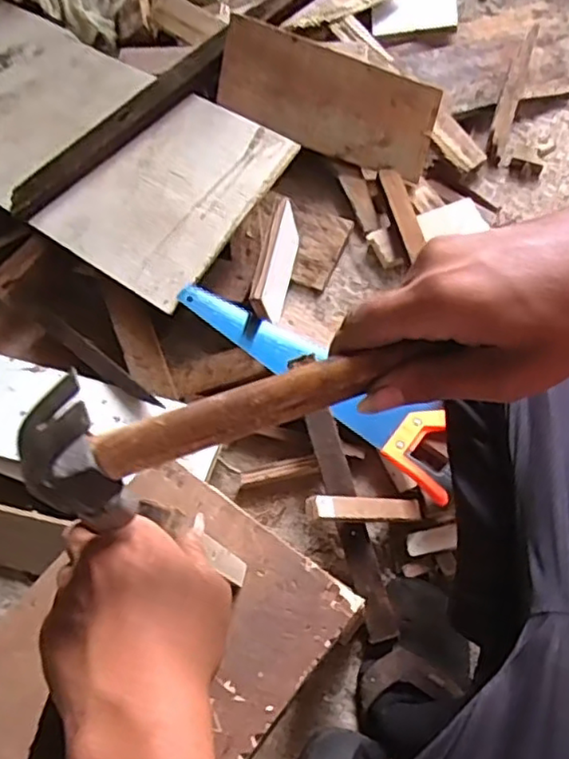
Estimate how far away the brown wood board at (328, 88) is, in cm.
83.9
